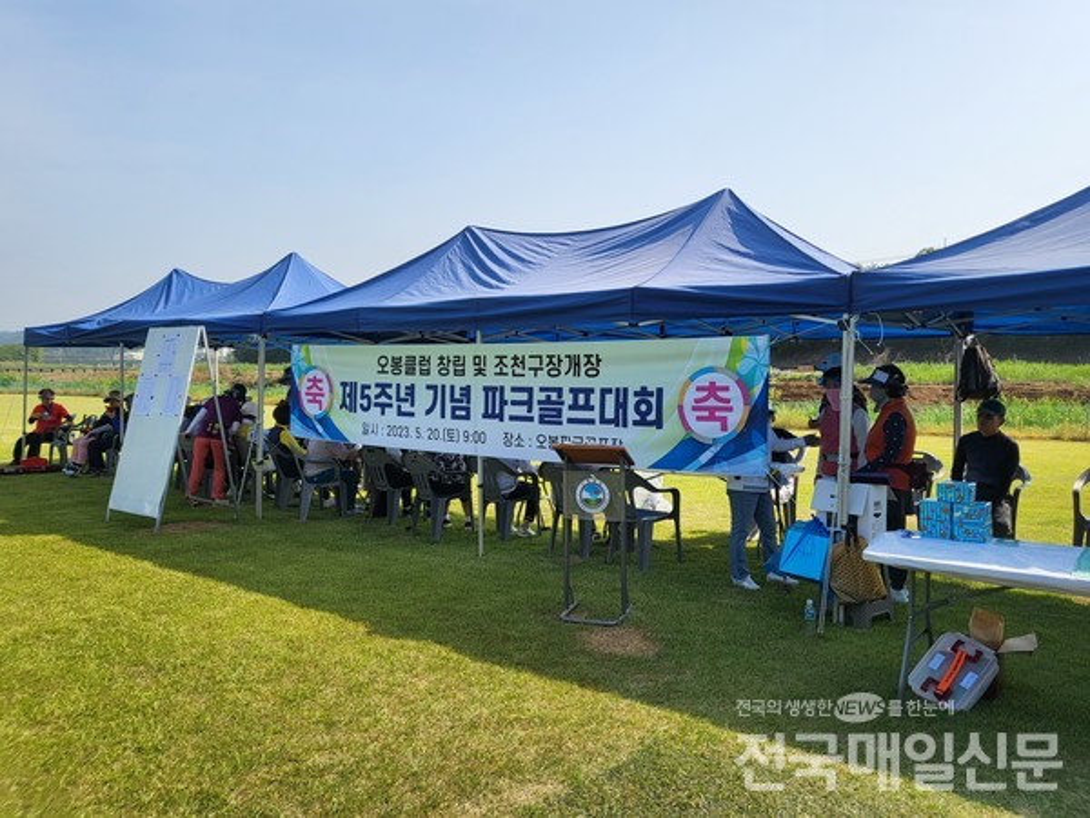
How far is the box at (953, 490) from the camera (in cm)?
443.9
